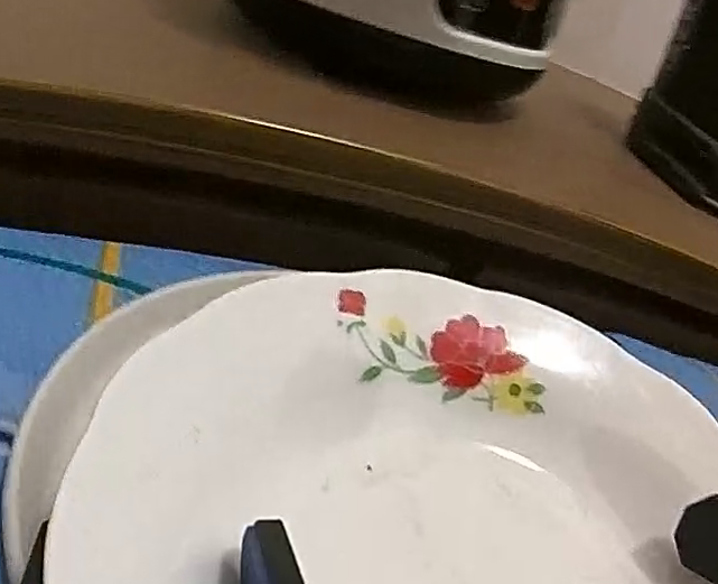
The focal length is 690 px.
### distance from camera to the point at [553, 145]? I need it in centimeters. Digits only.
40.9

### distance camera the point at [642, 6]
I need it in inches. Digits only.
26.6

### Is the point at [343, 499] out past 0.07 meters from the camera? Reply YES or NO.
YES.

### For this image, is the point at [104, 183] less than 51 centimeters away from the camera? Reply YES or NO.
YES.

